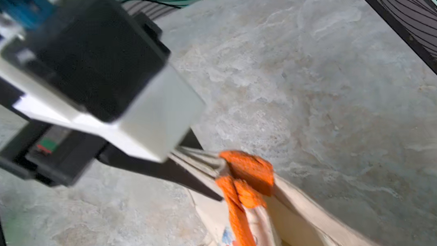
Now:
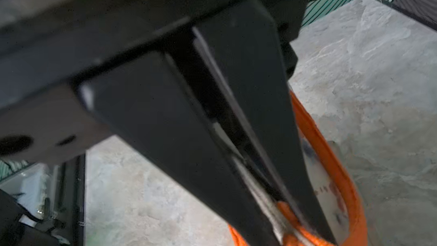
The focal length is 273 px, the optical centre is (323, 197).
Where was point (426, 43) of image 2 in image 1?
[374, 33]
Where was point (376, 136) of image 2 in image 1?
[323, 131]
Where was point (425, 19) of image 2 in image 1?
[376, 0]
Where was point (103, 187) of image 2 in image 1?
hidden
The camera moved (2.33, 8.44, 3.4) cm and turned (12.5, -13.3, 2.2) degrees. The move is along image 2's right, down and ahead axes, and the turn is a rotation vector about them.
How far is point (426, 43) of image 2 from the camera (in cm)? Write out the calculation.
In image 1: (374, 33)
Lens distortion: small, but non-square pixels can throw off triangulation
Depth by eye ≈ 52.8 cm
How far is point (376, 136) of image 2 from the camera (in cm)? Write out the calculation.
In image 1: (323, 131)
Lens distortion: small, but non-square pixels can throw off triangulation
Depth by eye ≈ 42.6 cm
